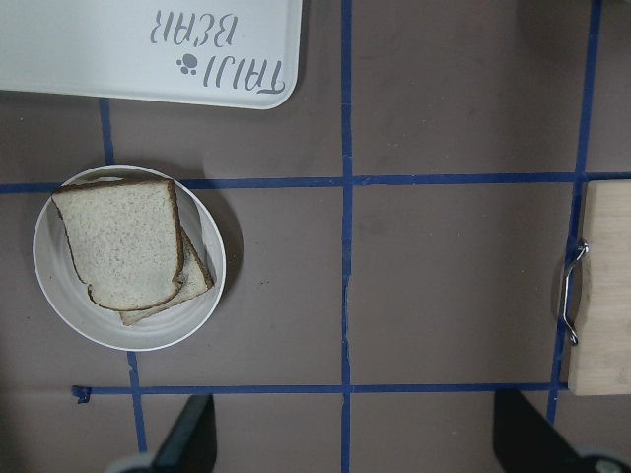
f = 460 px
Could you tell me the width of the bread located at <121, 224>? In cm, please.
about 10.6 centimeters

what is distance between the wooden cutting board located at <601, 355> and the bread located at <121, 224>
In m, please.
about 0.520 meters

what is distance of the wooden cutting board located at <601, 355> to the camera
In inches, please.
about 19.5 inches

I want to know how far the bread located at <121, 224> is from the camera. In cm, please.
about 44.7 centimeters

